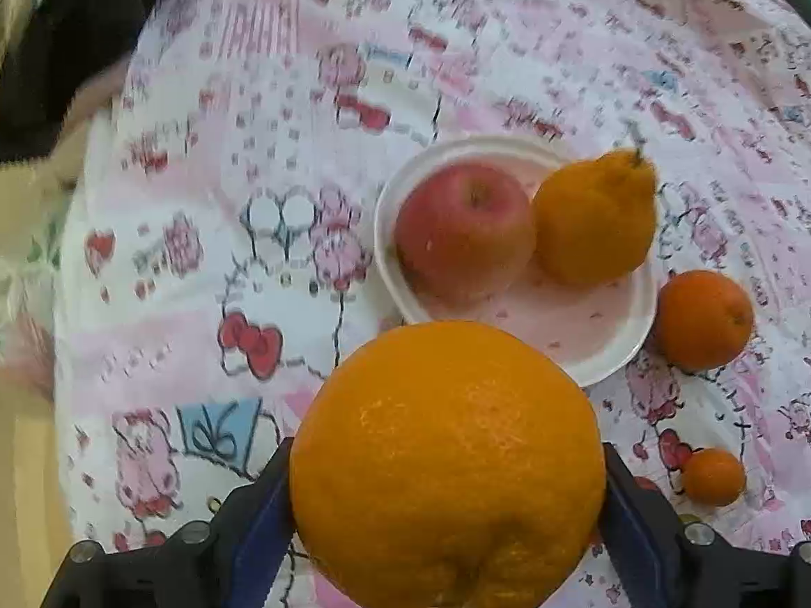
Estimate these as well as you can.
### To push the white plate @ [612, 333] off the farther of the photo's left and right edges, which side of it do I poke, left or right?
right

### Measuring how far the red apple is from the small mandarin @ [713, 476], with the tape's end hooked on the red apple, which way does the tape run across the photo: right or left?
right

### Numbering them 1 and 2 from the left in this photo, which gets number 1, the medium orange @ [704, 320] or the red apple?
the red apple

